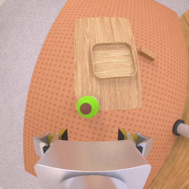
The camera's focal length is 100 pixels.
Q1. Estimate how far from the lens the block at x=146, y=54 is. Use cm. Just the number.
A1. 36.0

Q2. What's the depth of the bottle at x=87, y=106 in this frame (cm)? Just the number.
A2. 24.7

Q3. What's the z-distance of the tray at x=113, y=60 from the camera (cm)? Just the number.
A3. 39.6

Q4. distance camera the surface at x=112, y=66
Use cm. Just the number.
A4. 39.5

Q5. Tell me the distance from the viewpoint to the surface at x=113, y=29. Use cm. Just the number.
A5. 40.2

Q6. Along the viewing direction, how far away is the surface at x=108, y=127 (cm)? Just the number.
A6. 39.5

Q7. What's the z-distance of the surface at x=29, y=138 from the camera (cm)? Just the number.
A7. 40.3

